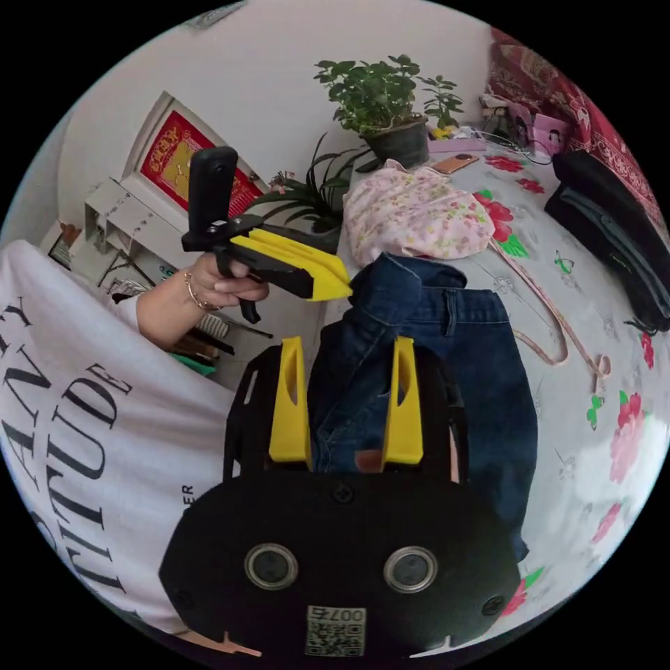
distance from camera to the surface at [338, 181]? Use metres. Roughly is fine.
0.72 m
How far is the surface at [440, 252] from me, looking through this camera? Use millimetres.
272 mm
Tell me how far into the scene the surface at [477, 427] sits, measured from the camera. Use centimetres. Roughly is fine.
17 cm
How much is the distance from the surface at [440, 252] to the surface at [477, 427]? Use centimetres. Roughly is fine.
26 cm
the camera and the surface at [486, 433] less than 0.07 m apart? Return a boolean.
False
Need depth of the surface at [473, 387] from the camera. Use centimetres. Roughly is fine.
19 cm
